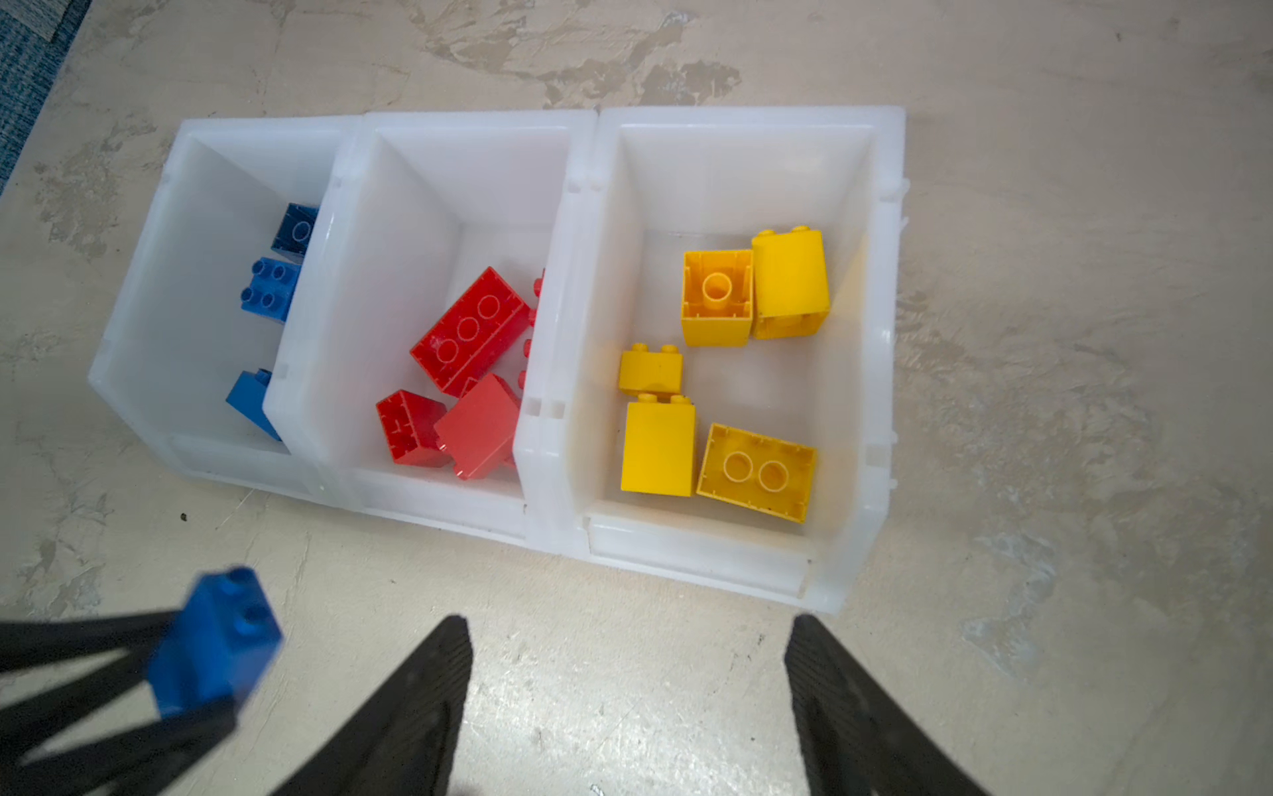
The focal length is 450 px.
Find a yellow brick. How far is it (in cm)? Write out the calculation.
Location: (758, 471)
Opposite edges: (749, 507), (767, 437)
Size in pixels = √((767 − 749)² + (507 − 437)²) = 72 px
True size ≈ 3.1 cm
Depth = focal length × true size ÷ size in pixels = 450 × 3.1 ÷ 72 = 19.4 cm
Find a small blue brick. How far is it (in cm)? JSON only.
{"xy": [223, 639], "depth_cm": 14.2}
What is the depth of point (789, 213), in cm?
21.8
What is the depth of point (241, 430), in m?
0.28
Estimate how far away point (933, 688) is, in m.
0.20
